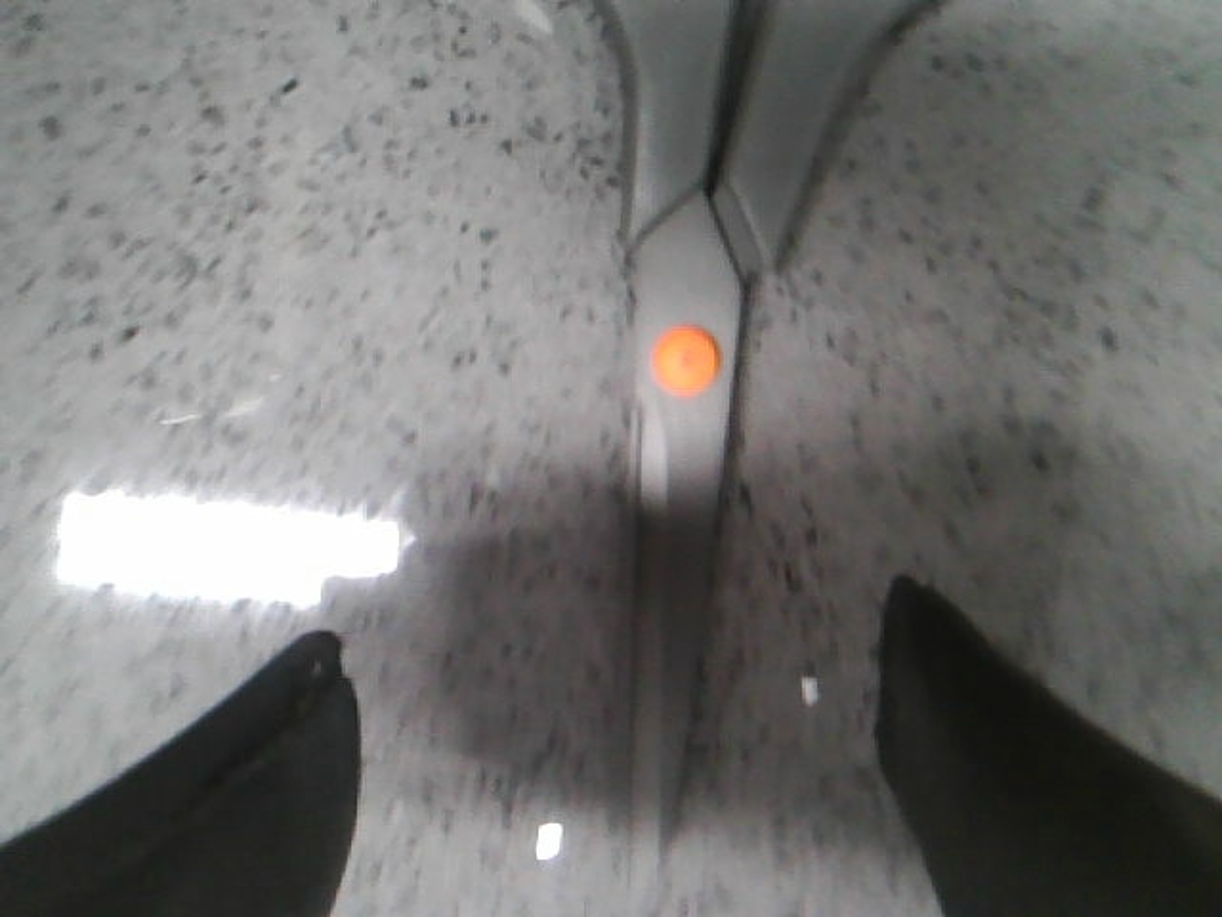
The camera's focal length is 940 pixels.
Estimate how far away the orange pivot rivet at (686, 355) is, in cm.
13.2
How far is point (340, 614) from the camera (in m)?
0.146
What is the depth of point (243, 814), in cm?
8.4
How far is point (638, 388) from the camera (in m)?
0.143
